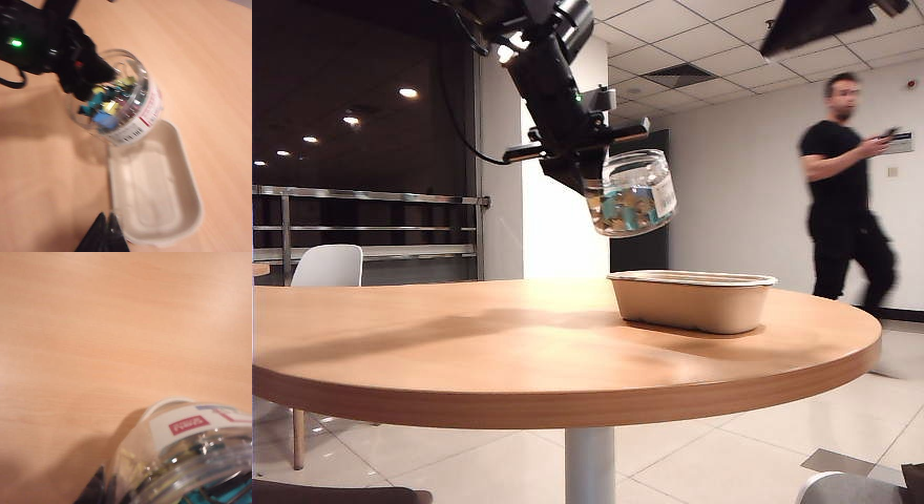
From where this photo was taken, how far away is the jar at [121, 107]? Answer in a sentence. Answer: Looking through the camera, the jar at [121, 107] is about 0.266 m away.
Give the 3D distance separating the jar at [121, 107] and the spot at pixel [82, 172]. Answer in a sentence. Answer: The jar at [121, 107] and the spot at pixel [82, 172] are 0.171 m apart.
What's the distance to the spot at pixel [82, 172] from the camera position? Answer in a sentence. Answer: In camera coordinates, the spot at pixel [82, 172] has a depth of 0.391 m.
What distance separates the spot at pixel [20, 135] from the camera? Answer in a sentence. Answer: The distance between the camera and the spot at pixel [20, 135] comes out to 0.438 m.
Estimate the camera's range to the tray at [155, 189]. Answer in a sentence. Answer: By my estimate, the tray at [155, 189] is 0.371 m from the camera.
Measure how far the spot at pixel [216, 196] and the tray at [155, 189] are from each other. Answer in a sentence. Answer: From the spot at pixel [216, 196] to the tray at [155, 189] it is 0.092 m.
